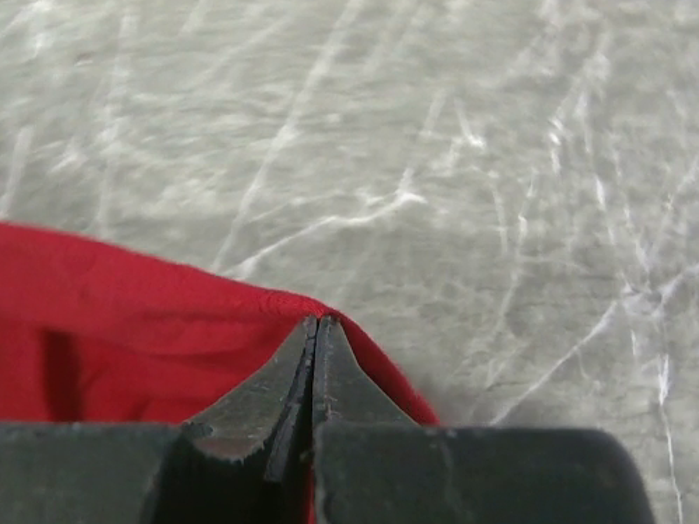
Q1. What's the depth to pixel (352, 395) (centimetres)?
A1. Roughly 9.1 centimetres.

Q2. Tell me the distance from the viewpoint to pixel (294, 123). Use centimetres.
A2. I'd estimate 47.3 centimetres.

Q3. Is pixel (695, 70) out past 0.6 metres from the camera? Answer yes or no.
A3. no

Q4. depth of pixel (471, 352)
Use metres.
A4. Looks like 0.394 metres.

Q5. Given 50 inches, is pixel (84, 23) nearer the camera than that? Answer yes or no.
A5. yes

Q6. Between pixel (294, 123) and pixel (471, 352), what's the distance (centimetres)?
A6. roughly 24.0 centimetres

